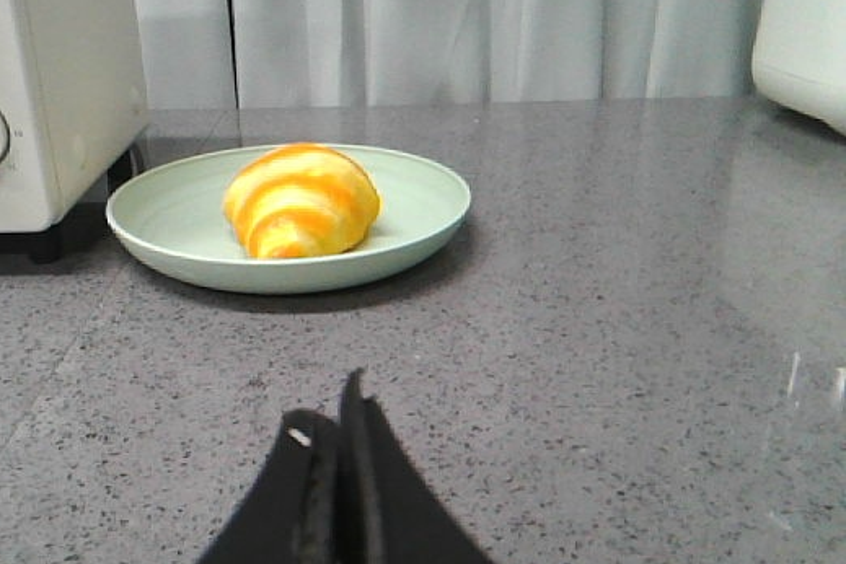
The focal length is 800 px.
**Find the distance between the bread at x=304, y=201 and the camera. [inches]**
15.5 inches

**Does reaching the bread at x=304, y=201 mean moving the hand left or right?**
left

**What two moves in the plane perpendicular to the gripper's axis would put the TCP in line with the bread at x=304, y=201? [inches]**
0.5 inches to the left / 1.8 inches down

